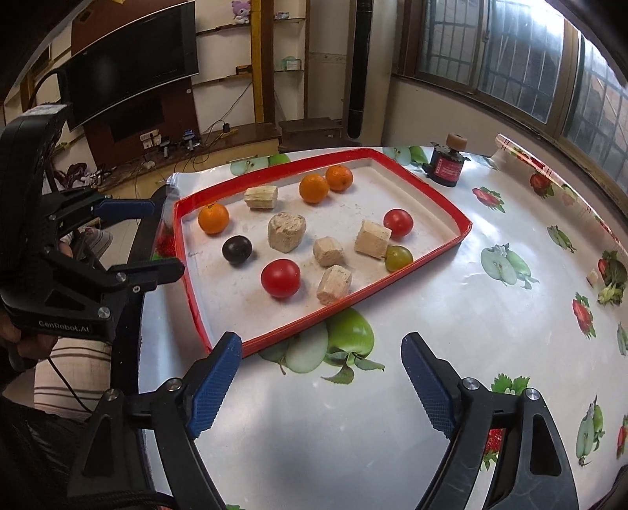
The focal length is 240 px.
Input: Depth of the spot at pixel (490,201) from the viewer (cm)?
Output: Roughly 34.0 cm.
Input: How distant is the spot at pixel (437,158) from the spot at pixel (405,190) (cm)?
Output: Roughly 10.3 cm.
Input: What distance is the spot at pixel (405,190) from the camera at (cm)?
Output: Roughly 31.5 cm.
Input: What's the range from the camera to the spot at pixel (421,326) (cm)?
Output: Roughly 19.0 cm.
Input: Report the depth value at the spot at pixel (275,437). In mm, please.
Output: Roughly 133 mm.
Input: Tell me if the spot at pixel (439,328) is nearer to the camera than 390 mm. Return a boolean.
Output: True
